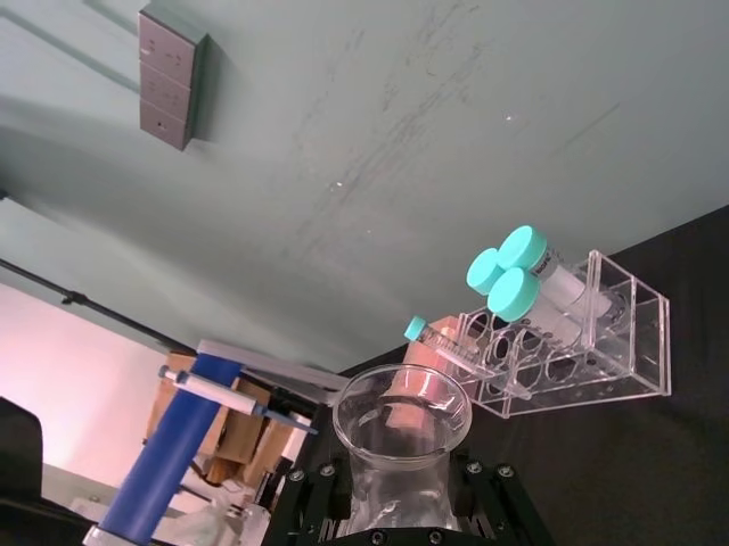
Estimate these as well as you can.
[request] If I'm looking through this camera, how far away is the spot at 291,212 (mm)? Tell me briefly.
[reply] 1010 millimetres or so.
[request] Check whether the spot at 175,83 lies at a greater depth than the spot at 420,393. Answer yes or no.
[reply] Yes
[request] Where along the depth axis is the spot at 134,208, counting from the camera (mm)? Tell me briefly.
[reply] Approximately 1221 millimetres.
